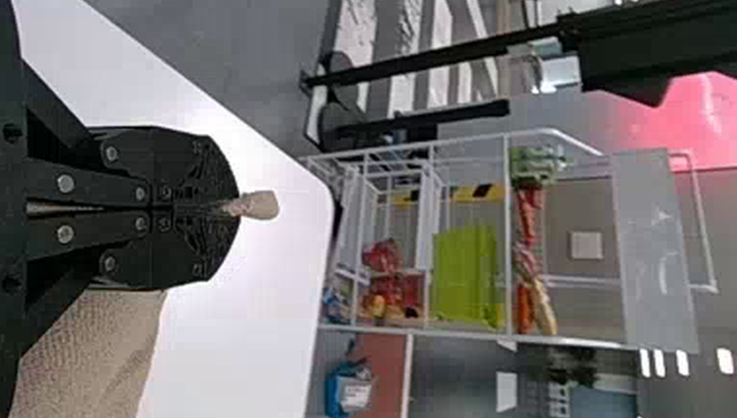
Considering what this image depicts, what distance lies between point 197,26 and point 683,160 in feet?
6.833

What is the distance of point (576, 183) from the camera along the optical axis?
2.039 m

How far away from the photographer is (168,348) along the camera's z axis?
1.191 feet

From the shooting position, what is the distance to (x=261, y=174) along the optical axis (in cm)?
48.0

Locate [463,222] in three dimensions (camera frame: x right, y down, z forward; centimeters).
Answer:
(50.0, 7.1, 219.7)

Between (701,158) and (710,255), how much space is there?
0.460 metres

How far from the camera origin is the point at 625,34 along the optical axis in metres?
1.449

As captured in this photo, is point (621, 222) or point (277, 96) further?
point (277, 96)

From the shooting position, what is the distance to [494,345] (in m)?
5.992

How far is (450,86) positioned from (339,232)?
10.005 ft

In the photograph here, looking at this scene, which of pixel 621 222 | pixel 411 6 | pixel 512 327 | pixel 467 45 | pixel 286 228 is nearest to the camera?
pixel 286 228

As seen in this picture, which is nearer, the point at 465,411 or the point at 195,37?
the point at 195,37

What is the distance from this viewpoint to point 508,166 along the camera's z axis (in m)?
1.512

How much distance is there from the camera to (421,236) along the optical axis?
6.224 ft

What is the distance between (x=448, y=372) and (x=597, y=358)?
33.126 ft

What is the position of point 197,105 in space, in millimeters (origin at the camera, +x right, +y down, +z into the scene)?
(-163, -98, 404)

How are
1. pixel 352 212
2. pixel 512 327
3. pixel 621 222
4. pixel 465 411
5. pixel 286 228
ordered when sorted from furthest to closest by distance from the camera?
pixel 465 411, pixel 352 212, pixel 621 222, pixel 512 327, pixel 286 228

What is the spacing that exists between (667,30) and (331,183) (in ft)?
4.581

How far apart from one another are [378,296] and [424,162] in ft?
2.405

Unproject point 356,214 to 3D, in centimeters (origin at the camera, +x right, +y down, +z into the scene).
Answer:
(-5.6, 2.9, 209.1)

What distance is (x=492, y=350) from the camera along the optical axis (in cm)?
577.3

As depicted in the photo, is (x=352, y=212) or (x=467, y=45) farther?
(x=352, y=212)

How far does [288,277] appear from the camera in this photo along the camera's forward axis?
0.511 metres
